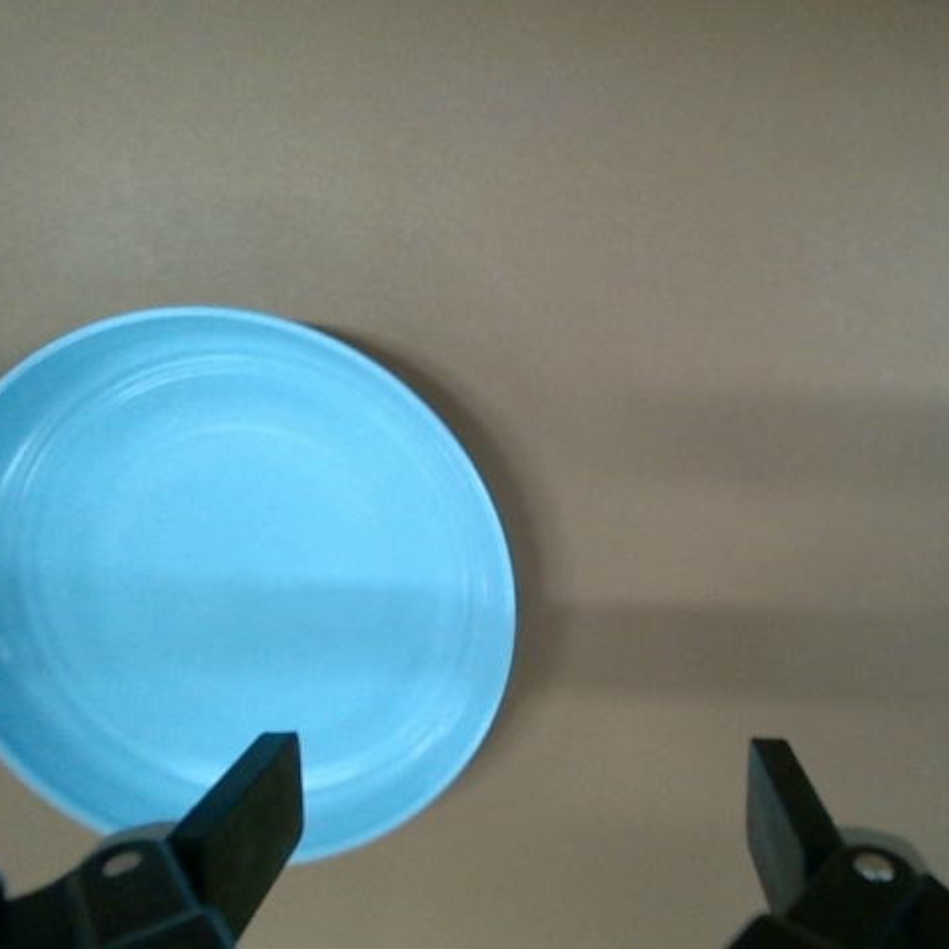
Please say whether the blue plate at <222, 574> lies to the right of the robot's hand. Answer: no
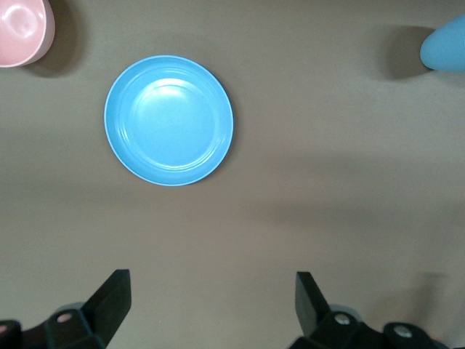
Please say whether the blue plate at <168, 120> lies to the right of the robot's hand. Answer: no
